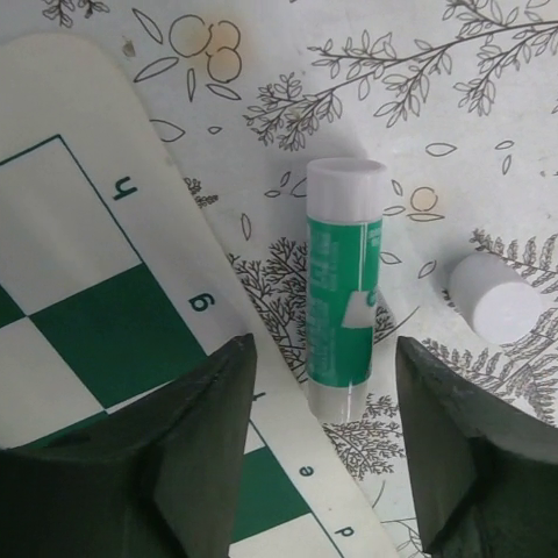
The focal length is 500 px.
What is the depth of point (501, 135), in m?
0.13
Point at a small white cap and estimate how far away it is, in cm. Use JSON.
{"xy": [495, 297], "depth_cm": 13.2}
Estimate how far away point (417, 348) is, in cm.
13.1
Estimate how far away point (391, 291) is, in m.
0.15
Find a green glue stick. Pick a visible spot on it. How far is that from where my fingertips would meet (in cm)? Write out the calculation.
Where the fingertips would meet: pixel (321, 347), depth ~ 14.9 cm
Green glue stick: pixel (347, 280), depth ~ 12.7 cm
Ahead = object depth - fingertip depth = 12.7 - 14.9 = -2.2 cm
Right of the fingertips ~ 0.7 cm
Down from the fingertips ~ -2.0 cm
Distance = sqrt(ahead**2 + right**2 + down**2) = sqrt((-2.2)**2 + 0.7**2 + (-2.0)**2) = 3.1 cm
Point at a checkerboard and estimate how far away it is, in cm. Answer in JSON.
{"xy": [9, 267], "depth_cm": 13.3}
